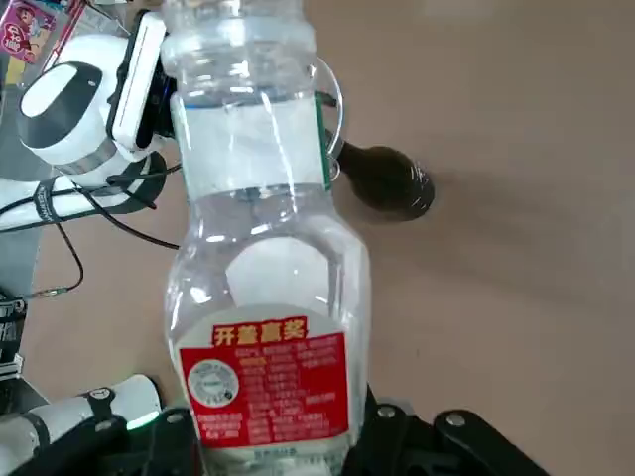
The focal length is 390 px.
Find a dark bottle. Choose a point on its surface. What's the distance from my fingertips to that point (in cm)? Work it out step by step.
Where the fingertips would meet: pixel (297, 374), depth ≈ 15.6 cm
Dark bottle: pixel (389, 180), depth ≈ 48.6 cm
Forward = object depth − fingertip depth = 48.6 − 15.6 = 33.0 cm
Right of the fingertips ≈ 9.8 cm
Down from the fingertips ≈ -12.9 cm
Total distance = √(forward² + right² + down²) = √(33.0² + 9.8² + (-12.9)²) = 36.8 cm
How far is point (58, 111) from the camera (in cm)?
36.9
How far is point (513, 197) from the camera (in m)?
0.55
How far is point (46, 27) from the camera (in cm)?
90.4
